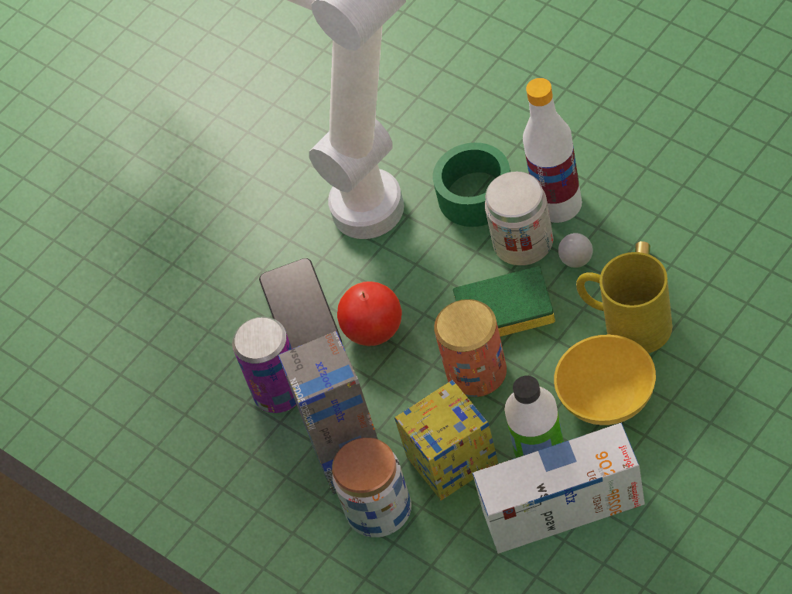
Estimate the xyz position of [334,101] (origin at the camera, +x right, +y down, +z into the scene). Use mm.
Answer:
(-73, -231, 2580)

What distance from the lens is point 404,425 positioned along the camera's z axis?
2518mm

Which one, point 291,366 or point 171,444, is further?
point 171,444

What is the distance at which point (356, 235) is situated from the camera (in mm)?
2791

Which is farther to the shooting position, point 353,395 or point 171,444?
point 171,444

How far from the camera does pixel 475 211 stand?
9.039 feet

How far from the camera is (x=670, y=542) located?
97.72 inches

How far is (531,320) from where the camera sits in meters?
2.66

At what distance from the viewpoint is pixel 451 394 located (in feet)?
8.31

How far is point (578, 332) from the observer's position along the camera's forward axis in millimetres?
2664

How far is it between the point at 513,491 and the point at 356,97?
0.50 m

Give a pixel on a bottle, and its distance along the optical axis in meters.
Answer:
(551, 153), 2.650 meters

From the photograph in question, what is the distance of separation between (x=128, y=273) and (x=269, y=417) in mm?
308

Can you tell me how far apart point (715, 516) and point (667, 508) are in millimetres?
56

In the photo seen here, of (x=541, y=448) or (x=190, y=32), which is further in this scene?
(x=190, y=32)

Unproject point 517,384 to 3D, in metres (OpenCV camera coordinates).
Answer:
(0.138, 0.098, 2.459)

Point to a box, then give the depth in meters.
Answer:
(560, 488), 2.441 meters

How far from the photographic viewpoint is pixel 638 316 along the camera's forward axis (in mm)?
2565

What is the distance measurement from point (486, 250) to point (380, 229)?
14.0 cm
